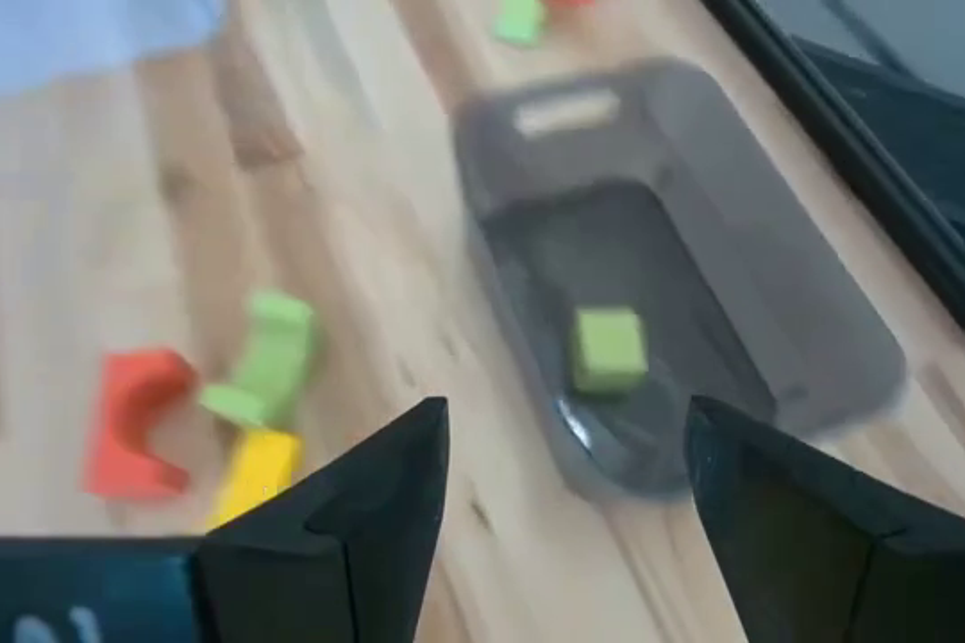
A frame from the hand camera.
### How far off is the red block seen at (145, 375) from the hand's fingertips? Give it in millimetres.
226 millimetres

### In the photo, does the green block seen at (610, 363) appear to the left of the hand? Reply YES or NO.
NO

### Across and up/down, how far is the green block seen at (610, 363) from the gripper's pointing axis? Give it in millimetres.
34 millimetres right / 57 millimetres down

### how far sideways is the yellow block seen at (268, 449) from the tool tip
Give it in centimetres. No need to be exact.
12 centimetres left

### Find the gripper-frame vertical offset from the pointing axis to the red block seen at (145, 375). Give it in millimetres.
55 millimetres down

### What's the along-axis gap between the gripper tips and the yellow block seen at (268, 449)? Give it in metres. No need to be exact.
0.12 metres

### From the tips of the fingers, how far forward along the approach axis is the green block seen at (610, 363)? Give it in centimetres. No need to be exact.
15 centimetres

